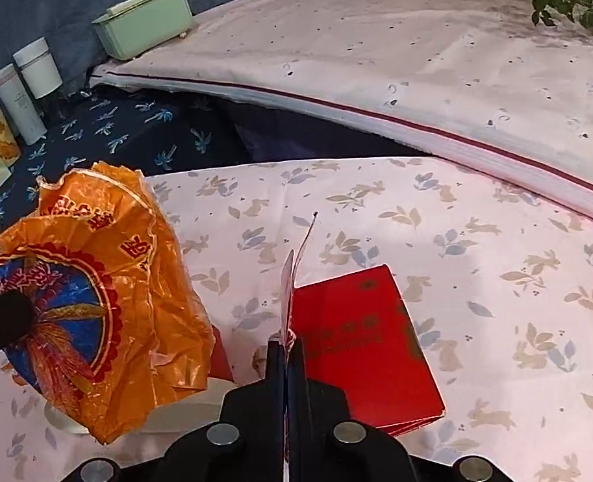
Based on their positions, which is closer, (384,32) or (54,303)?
(54,303)

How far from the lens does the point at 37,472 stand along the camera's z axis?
0.219 m

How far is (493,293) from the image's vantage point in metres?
0.255

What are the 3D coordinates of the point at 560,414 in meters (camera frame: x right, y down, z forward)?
(0.158, 0.101, 0.185)

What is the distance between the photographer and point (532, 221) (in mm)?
291

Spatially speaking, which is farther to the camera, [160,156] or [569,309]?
[160,156]

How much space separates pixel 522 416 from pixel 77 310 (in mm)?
238

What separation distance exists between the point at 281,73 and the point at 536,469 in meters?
0.476

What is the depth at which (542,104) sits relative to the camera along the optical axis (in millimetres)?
345

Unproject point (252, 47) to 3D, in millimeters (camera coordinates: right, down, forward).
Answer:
(-71, -319, 608)

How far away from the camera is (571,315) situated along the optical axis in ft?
0.741

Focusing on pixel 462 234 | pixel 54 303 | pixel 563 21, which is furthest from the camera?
pixel 563 21

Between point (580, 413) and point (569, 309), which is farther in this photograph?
point (569, 309)

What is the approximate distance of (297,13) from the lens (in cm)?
71.7

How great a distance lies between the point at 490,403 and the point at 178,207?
12.86 inches

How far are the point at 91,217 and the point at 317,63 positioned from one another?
403 mm

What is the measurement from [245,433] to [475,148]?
1.086 feet

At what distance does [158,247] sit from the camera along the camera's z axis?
0.144 meters

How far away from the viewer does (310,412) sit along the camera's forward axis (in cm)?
8.8

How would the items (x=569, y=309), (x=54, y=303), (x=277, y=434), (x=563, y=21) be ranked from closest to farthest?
(x=277, y=434) → (x=54, y=303) → (x=569, y=309) → (x=563, y=21)

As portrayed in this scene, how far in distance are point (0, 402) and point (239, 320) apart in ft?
0.803

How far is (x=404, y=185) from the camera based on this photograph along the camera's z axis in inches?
13.71

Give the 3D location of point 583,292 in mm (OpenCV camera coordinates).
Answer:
(207, 35, 235)
